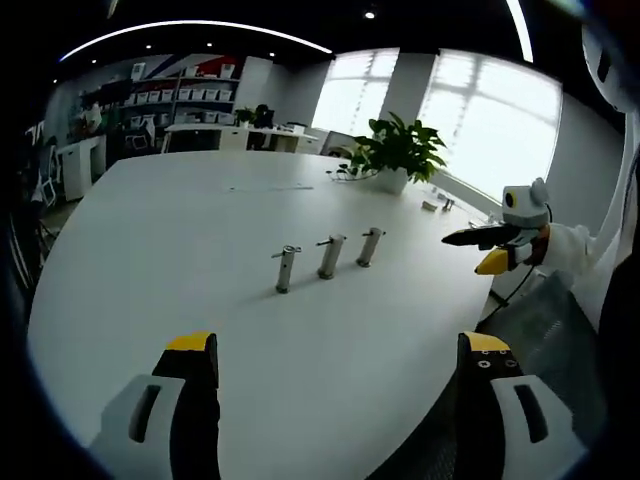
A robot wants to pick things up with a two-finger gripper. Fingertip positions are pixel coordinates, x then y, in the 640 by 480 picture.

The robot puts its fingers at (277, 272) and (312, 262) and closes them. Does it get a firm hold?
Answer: No

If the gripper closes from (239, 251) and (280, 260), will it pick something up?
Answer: No

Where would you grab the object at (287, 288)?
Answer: [[279, 261], [290, 279]]

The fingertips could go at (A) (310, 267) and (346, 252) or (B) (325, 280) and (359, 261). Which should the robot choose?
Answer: A

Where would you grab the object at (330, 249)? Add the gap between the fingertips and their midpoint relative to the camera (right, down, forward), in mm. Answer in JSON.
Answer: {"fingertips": [[324, 247], [338, 264]], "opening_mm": 40, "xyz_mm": [-3, 16, 292]}

